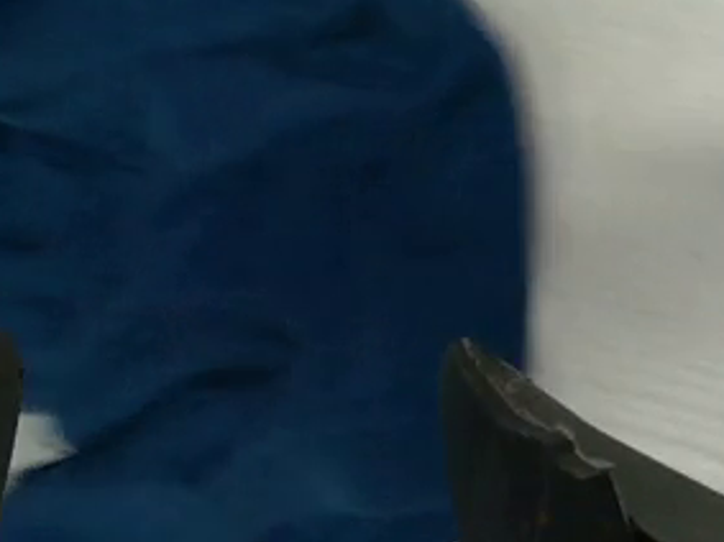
| the shirt at pixel (144, 134) distance from viewpoint (inches) | 11.6 |
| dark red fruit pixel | Can't see any dark red fruit |
| the point at (610, 113) z-depth (inches) | 9.8 |
